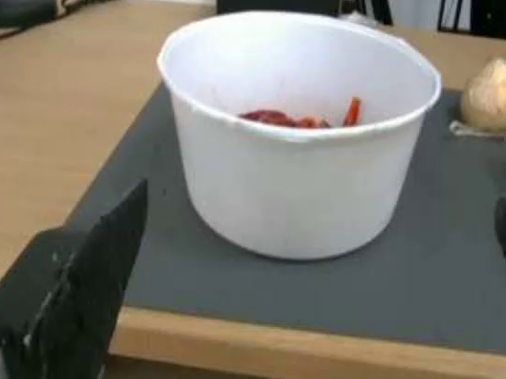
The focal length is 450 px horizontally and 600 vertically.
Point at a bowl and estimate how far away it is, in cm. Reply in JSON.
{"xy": [299, 133], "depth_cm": 27.6}
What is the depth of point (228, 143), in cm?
29.7
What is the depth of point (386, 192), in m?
0.340
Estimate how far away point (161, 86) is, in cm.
56.0
